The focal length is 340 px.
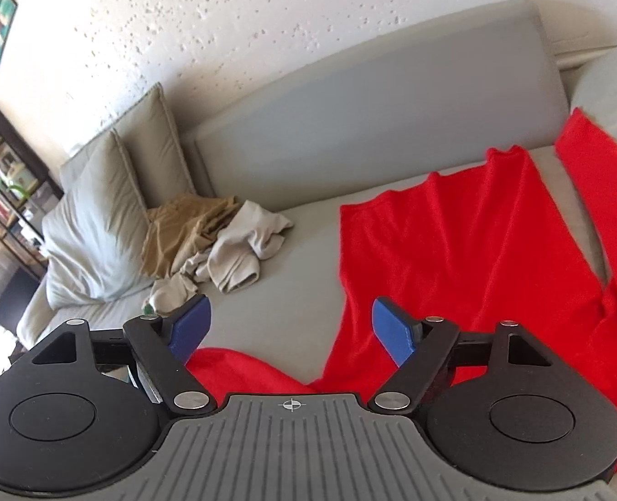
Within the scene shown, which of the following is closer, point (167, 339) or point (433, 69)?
point (167, 339)

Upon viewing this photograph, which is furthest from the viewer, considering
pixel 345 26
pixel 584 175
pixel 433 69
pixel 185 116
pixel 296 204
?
pixel 185 116

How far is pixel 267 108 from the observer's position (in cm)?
70.1

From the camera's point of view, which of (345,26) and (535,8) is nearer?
(535,8)

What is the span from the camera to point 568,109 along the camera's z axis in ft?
1.41

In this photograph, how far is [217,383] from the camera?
0.47 metres

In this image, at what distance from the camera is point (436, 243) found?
47.4 cm

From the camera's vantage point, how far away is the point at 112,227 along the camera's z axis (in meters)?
0.83

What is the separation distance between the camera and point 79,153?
1071mm

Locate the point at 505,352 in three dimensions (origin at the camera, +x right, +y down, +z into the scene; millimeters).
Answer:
(48, 26, 70)

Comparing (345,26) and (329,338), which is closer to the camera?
(329,338)

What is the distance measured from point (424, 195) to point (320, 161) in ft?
0.83

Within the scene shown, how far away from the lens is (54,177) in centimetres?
148.2

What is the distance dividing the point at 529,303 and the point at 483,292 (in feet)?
0.21

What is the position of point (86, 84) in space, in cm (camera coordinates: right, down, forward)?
(-77.8, -57.1, 89.5)

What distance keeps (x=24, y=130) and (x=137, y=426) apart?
1950 mm

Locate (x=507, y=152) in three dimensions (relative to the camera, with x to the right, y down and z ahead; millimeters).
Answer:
(340, -159, 487)

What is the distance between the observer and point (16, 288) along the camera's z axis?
206.1 centimetres

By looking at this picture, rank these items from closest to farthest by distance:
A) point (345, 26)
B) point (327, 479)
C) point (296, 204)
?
point (327, 479)
point (345, 26)
point (296, 204)

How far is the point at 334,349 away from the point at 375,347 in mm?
57

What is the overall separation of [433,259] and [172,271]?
604mm

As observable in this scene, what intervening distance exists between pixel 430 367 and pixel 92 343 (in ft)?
0.27

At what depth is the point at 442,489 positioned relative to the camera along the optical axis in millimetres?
37
